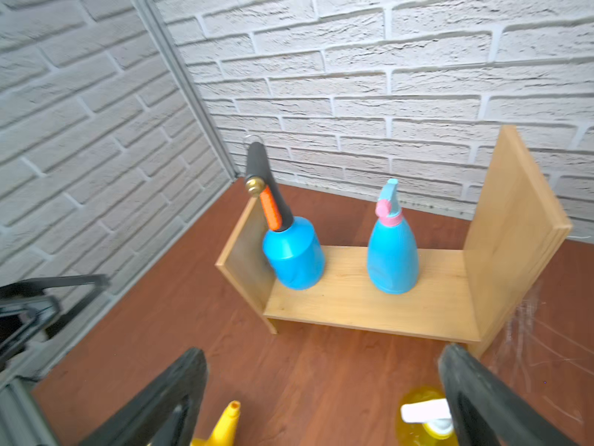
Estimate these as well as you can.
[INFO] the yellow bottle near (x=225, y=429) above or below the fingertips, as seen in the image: below
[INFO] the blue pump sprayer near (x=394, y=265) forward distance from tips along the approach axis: 253mm
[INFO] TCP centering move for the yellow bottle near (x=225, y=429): left: 136mm; down: 298mm
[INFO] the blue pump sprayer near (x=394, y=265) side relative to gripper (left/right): right
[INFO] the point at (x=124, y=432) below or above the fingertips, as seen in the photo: below
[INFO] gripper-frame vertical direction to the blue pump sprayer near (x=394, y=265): down
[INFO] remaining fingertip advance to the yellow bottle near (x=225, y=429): 119mm
